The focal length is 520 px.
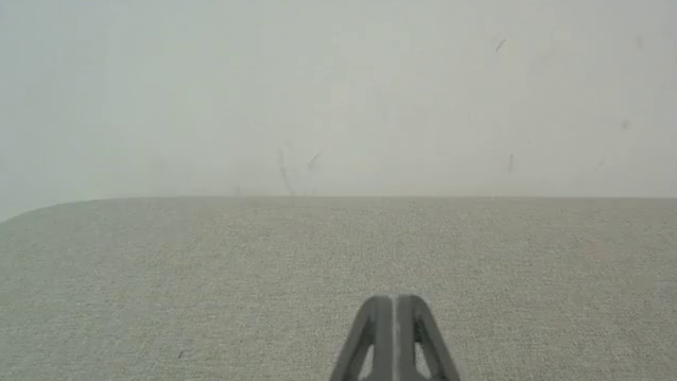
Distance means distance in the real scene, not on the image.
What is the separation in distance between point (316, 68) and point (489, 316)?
0.364m

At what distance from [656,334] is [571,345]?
5.4cm

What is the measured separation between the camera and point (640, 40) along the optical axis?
0.533 metres

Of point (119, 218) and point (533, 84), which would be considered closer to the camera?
point (119, 218)

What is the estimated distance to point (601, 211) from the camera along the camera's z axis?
451mm

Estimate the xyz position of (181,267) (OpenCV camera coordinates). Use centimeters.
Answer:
(-11.2, 5.7, 39.3)

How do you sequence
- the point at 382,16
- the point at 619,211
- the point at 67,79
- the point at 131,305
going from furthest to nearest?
the point at 67,79 → the point at 382,16 → the point at 619,211 → the point at 131,305

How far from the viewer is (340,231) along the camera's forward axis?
432 millimetres

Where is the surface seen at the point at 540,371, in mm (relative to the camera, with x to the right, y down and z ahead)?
(109, 98, 261)

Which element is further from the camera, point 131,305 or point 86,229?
point 86,229

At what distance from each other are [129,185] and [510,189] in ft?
1.500

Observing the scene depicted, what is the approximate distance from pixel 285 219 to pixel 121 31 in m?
0.280

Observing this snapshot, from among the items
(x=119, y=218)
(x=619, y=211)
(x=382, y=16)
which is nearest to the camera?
(x=619, y=211)

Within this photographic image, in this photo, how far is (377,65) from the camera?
577mm

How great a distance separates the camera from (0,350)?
32.6cm

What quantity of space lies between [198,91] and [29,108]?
0.193m

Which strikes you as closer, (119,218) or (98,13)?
(119,218)

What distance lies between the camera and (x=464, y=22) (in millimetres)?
549

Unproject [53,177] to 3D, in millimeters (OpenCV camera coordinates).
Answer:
(-335, -11, 673)

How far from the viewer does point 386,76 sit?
1.906 feet

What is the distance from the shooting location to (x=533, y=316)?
30.3cm

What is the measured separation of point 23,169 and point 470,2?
0.543m

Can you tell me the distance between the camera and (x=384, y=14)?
55.5 cm
